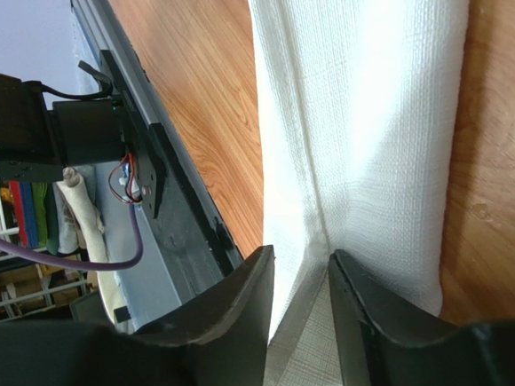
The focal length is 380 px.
gripper lateral delta to the white cloth at [360, 57]:
1.7 cm to the right.
the white cloth at [360, 57] ahead of fingertips along the tool axis:
3.0 cm.
